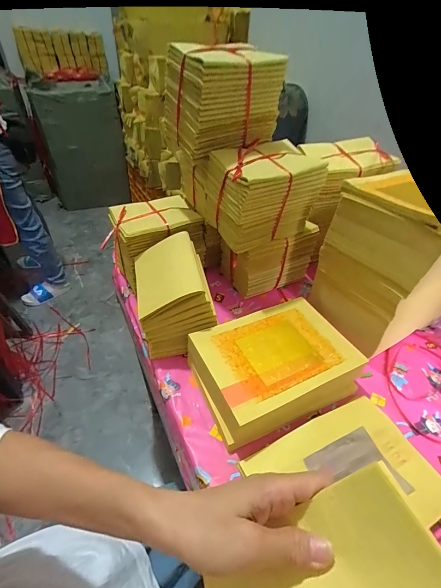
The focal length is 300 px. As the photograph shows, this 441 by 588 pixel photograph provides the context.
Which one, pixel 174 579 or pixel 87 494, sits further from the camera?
pixel 174 579

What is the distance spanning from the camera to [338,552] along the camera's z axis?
201 mm

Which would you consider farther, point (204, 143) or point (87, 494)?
point (204, 143)

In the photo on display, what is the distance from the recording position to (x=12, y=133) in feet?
4.391

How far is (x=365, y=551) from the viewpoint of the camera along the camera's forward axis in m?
0.194

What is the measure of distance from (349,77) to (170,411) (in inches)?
72.89

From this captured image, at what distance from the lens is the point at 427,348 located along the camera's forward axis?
55.4 centimetres

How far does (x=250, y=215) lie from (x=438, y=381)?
1.378ft

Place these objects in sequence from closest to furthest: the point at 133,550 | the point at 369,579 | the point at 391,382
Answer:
the point at 369,579, the point at 133,550, the point at 391,382

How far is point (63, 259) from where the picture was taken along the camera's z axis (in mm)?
1806

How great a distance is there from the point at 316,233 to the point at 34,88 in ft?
8.008

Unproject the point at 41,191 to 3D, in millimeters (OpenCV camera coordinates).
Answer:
(-1284, -733, 2181)

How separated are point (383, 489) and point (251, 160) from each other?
1.460ft

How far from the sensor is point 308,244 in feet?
2.005

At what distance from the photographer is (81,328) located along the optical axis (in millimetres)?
1495

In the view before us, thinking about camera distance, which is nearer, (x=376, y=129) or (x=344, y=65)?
(x=344, y=65)

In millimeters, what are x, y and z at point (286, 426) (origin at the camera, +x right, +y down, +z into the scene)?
(96, 194, 444)

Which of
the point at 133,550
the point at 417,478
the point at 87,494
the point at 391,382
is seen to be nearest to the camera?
the point at 87,494

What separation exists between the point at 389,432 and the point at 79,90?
2.417 meters

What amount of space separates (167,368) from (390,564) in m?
0.376

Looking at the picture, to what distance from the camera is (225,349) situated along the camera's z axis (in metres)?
0.456

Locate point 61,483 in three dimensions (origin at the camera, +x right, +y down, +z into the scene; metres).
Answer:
(-0.132, 0.157, 0.253)

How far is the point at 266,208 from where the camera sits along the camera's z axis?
48.4 cm
